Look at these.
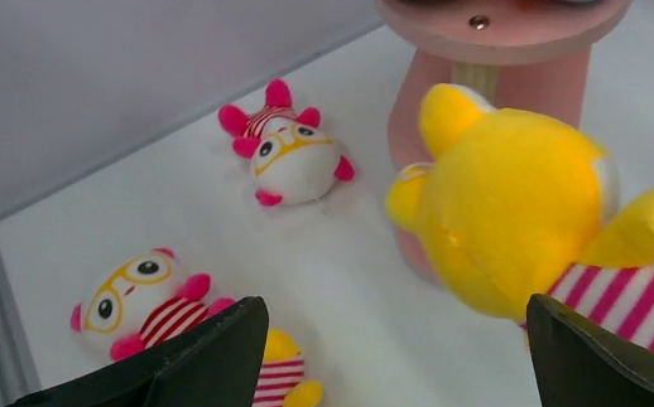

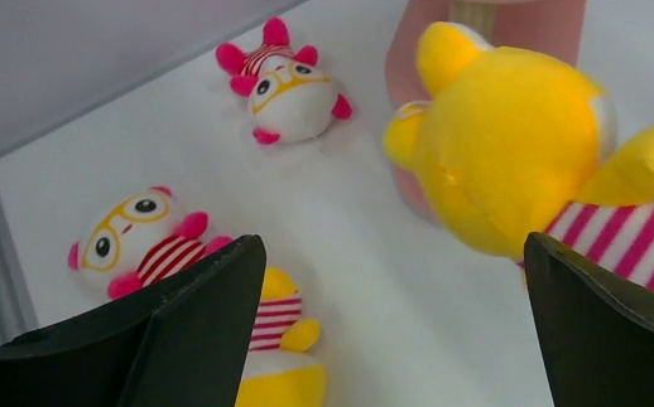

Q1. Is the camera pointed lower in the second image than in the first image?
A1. yes

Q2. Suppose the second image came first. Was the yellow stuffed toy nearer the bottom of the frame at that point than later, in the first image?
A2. no

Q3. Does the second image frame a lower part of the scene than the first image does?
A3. yes

